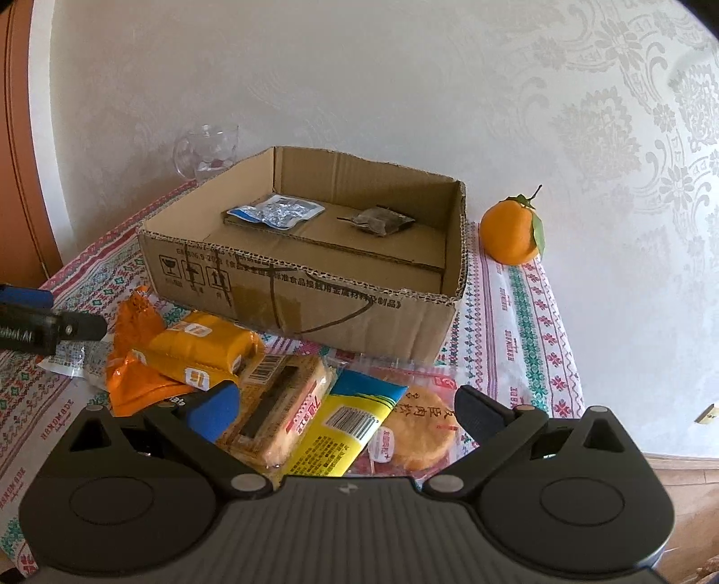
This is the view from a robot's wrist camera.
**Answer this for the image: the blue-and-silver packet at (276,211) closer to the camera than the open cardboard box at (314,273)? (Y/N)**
N.

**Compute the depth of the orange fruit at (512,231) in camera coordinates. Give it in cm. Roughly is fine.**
About 35 centimeters.

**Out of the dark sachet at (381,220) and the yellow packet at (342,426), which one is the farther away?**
The dark sachet.

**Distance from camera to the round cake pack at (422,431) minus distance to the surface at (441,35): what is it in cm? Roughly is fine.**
About -12 centimeters.

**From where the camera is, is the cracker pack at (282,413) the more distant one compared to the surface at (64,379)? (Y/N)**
N.

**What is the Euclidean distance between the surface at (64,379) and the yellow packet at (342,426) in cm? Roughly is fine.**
About 22 centimeters.

